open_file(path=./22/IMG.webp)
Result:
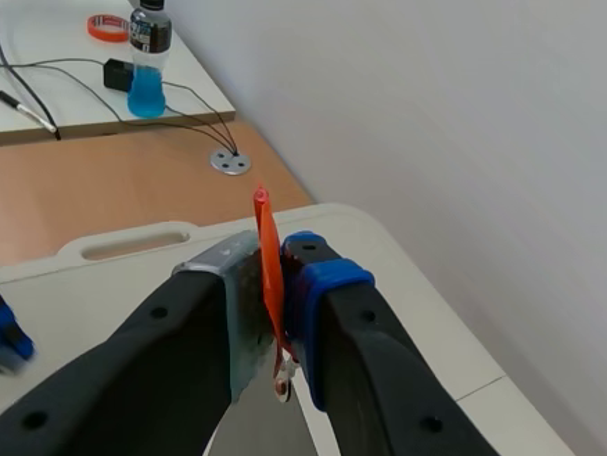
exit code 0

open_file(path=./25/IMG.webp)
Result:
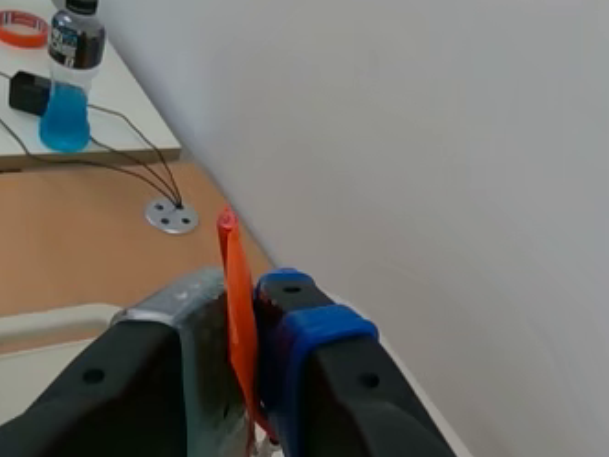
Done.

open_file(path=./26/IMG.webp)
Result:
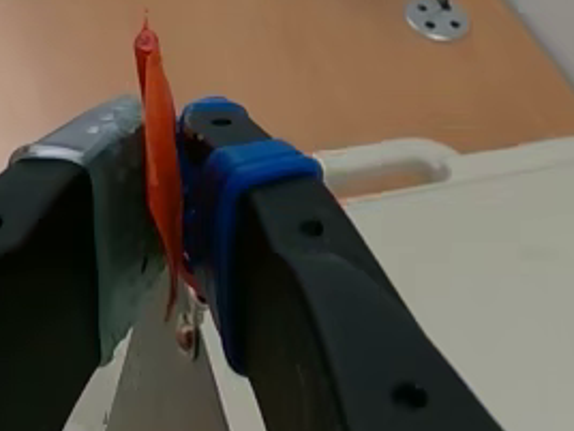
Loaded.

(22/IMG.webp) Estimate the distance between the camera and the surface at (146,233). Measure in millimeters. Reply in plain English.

It's about 551 mm away.

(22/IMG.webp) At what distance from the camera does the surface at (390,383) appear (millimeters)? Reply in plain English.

I'd estimate 72 mm.

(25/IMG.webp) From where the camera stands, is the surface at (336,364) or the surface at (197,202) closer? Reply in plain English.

That would be the surface at (336,364).

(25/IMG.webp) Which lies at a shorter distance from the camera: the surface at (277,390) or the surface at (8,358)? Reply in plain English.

The surface at (277,390) is nearer.

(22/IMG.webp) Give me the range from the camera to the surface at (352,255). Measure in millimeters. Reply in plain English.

About 587 mm.

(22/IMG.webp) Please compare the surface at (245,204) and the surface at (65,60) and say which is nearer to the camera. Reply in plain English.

The surface at (245,204) is nearer the lens.

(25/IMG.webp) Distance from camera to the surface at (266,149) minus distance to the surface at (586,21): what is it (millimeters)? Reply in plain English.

by 387 mm

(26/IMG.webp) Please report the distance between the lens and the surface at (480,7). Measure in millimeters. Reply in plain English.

Somewhere near 928 mm.

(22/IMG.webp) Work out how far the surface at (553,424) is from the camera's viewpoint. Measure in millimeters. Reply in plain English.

Estimated at 654 mm.

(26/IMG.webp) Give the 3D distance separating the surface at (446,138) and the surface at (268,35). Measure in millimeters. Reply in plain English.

roughly 207 mm

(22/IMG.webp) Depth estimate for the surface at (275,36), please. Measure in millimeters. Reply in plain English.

I'd estimate 977 mm.

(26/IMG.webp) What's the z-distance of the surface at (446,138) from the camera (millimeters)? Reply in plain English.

Roughly 797 mm from the viewpoint.

